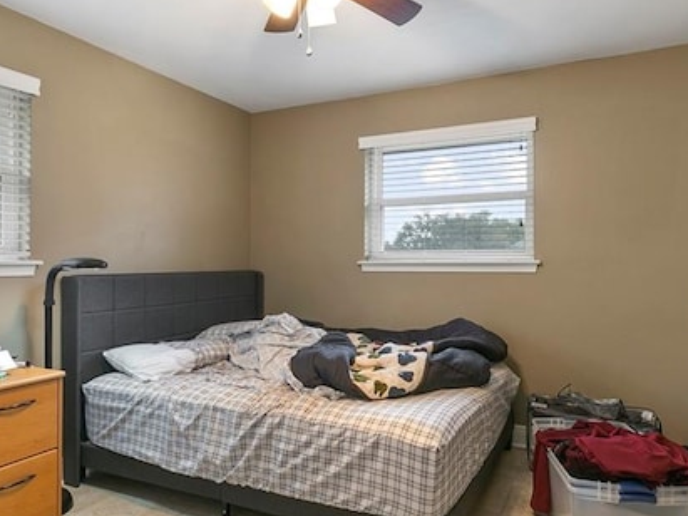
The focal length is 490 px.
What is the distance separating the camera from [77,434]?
8.77 feet

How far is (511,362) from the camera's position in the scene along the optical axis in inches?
129

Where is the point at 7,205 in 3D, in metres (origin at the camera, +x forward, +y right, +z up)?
(2.62, -1.75, 0.28)

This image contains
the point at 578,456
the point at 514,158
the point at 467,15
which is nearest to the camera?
the point at 578,456

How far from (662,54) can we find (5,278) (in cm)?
391

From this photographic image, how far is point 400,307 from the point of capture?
3.68 meters

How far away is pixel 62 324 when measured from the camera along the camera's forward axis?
109 inches

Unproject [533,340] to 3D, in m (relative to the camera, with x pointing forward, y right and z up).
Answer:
(3.22, 1.26, -0.55)

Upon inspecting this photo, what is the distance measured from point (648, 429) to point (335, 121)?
2989 mm

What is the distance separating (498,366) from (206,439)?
1770 mm

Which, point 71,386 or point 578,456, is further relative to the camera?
point 71,386

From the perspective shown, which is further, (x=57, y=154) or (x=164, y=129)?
(x=164, y=129)

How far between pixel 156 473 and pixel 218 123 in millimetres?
2650

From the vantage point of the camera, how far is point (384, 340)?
135 inches

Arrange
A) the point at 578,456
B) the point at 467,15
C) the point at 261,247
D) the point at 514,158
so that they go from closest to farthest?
the point at 578,456 → the point at 467,15 → the point at 514,158 → the point at 261,247

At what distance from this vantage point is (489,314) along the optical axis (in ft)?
11.0

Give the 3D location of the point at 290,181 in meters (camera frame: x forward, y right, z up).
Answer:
(4.16, -0.45, 0.64)

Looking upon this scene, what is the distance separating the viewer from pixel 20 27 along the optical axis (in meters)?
2.64

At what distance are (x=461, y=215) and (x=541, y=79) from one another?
1040 millimetres

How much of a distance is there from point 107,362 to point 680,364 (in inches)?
132

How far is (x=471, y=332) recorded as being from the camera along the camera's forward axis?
122 inches

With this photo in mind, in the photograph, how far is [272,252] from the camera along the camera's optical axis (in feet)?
13.9

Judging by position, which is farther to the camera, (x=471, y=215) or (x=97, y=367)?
(x=471, y=215)
